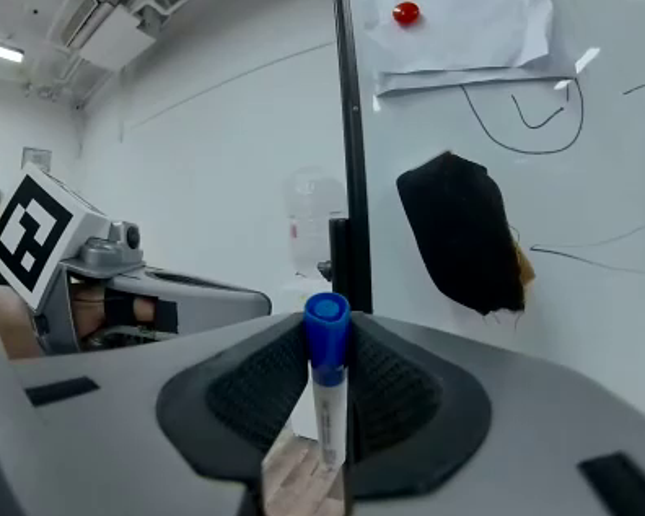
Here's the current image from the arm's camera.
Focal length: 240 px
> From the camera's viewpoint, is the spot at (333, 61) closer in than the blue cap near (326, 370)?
No
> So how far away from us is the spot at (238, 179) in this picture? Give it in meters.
Its depth is about 1.423 meters.
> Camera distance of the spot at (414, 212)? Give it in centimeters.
Roughly 18.6 centimeters.
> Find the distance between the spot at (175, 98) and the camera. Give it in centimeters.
The depth is 159.3 centimeters.
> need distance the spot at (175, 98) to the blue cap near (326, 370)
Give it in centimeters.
235.3 centimeters or so.
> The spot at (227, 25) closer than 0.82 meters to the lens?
No
